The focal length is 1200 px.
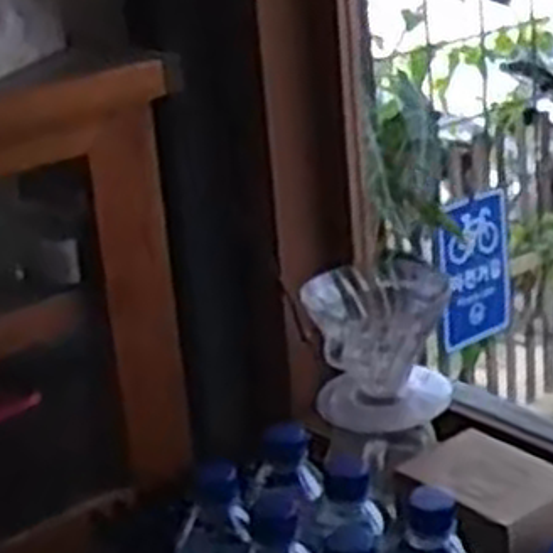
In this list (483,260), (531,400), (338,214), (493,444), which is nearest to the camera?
(493,444)

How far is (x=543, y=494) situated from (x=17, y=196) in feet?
1.75

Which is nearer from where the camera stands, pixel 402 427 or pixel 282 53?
pixel 402 427

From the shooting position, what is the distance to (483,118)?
91.00 inches

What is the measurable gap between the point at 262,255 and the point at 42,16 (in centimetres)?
33.8

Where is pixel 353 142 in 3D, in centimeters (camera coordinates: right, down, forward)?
(7.6, -13.3, 118.8)

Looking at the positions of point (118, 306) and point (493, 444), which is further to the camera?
point (118, 306)

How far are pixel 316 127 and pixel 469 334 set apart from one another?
3.863ft

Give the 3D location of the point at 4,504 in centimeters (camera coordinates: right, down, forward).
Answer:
(-22.7, 19.1, 105.4)

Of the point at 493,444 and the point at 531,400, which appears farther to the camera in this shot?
the point at 531,400

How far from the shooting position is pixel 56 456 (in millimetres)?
1066

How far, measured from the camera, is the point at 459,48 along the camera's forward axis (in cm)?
252.4

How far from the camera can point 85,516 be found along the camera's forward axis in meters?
1.04

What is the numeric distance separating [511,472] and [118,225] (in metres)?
0.41

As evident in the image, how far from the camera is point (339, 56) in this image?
3.772 feet

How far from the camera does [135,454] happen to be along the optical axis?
1.08 meters

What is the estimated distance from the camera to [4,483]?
1052mm

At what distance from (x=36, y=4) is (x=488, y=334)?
1483 mm

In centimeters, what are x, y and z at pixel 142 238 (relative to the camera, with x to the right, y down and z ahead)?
(-11.7, -3.4, 107.9)

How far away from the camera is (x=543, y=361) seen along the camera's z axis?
257.2 cm

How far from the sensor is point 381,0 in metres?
2.64

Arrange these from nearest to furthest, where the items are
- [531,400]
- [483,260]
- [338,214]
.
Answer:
[338,214], [483,260], [531,400]

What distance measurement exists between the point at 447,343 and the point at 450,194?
0.32 meters
